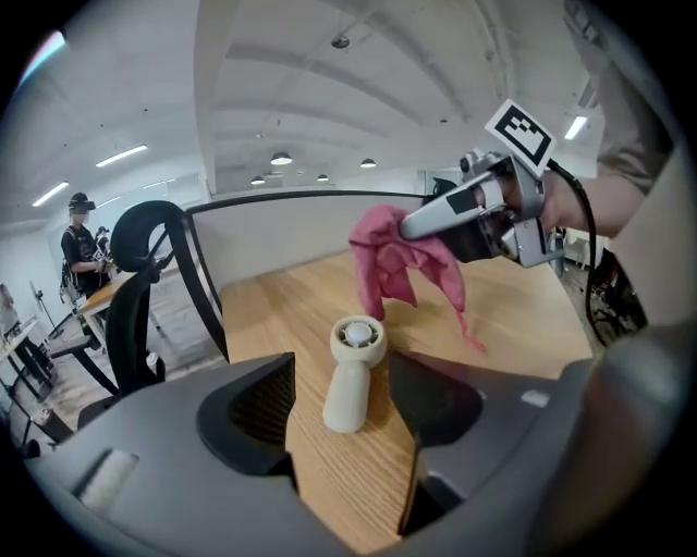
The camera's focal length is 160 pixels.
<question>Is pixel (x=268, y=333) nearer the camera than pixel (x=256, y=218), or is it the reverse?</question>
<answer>pixel (x=268, y=333)</answer>
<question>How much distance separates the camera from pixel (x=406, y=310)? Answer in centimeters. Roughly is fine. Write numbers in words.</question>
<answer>thirty-one centimetres</answer>
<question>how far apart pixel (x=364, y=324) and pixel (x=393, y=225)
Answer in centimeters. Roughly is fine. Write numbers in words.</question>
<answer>thirteen centimetres</answer>
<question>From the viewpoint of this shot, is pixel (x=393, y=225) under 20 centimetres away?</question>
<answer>yep</answer>
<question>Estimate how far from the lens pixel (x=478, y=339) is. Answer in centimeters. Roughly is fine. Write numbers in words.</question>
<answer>twenty-one centimetres</answer>
